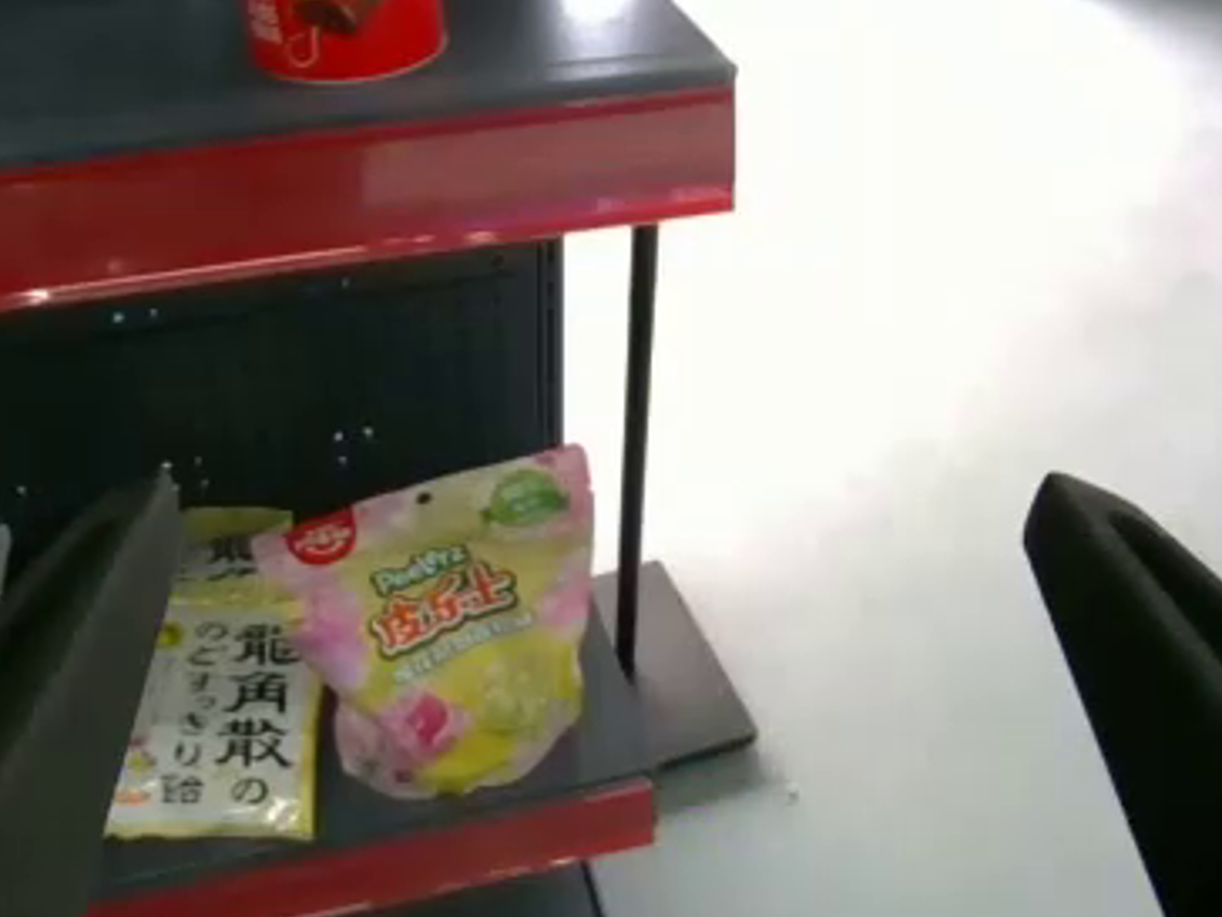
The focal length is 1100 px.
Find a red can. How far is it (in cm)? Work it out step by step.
Position in the image: (340, 1)
Edge pixels: (250, 15), (441, 15)
Size in pixels = 441 - 250 = 191 px
Actual size ≈ 6.1 cm
Depth = focal length × actual size / size in pixels = 1100 × 6.1 / 191 = 35.1 cm
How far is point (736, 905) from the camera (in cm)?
123.9
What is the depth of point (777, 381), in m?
1.865
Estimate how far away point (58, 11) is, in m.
0.416
